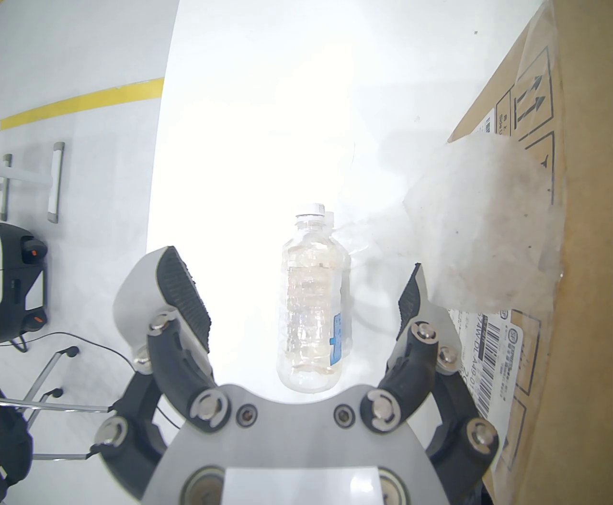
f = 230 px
Operator: what is distance of the point at 76,265 to the camera
Options: 69.0 cm | 116.8 cm
Robot: 116.8 cm
Operator: Say the depth of the point at 162,245.
Options: 57.6 cm | 32.2 cm
Robot: 32.2 cm
Operator: What's the depth to the point at 300,47?
Options: 53.1 cm | 37.2 cm | 26.0 cm
Robot: 26.0 cm
Operator: Q: distance between the point at 76,265 and the point at 351,141?
Options: 513.2 cm | 156.7 cm | 345.5 cm | 232.7 cm
Robot: 156.7 cm
Operator: Would you say the point at 487,66 sits under 51 cm away from the camera?
Options: No | Yes
Robot: Yes
Operator: what is distance of the point at 63,214 to the camera
Options: 68.4 cm | 117.9 cm
Robot: 117.9 cm
Operator: I want to know how far the point at 351,141 is from the camera.
Options: 15.7 cm | 9.9 cm | 24.9 cm | 6.3 cm
Robot: 24.9 cm
Operator: Estimate how far from the lens the point at 95,381 is.
Options: 225.6 cm | 118.5 cm | 62.2 cm | 32.7 cm
Robot: 118.5 cm
